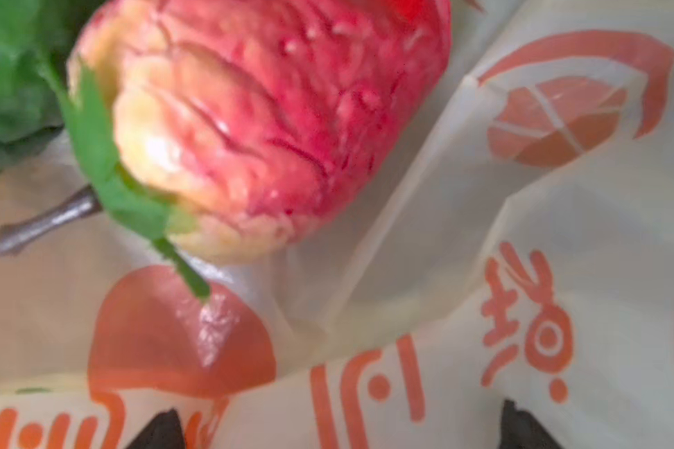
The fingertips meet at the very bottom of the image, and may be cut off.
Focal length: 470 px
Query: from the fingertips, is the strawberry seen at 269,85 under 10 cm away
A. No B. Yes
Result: B. Yes
